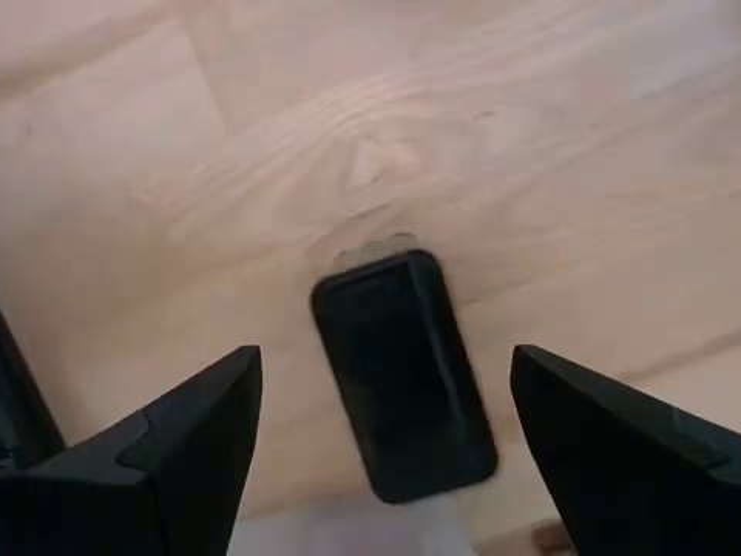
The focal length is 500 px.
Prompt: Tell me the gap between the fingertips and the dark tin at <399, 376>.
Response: 0.2in

